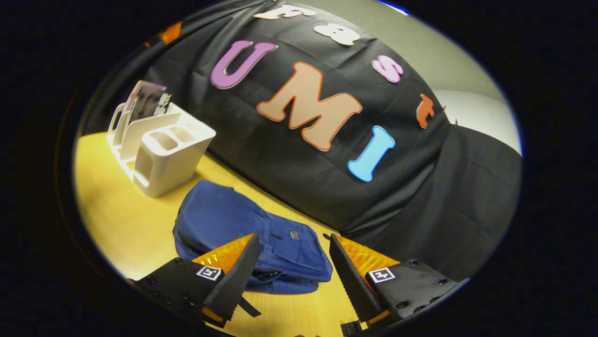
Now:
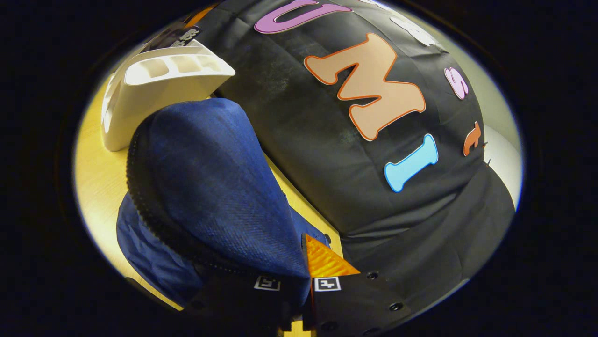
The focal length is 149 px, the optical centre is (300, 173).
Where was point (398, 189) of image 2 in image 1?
[369, 179]
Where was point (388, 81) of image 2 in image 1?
[322, 100]
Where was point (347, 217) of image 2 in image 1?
[338, 216]
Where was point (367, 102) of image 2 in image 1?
[312, 123]
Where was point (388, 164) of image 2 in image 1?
[350, 162]
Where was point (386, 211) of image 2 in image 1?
[370, 201]
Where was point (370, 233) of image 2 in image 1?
[367, 223]
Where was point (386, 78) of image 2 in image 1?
[319, 99]
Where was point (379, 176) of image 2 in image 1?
[347, 174]
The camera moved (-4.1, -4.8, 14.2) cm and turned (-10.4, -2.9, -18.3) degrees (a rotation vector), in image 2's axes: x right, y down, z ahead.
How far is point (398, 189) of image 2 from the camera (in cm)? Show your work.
In image 1: (369, 179)
Lens distortion: too large to triangulate
Depth by eye ≈ 51.7 cm
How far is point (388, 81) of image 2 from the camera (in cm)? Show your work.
In image 1: (322, 100)
Lens distortion: too large to triangulate
Depth by eye ≈ 30.2 cm
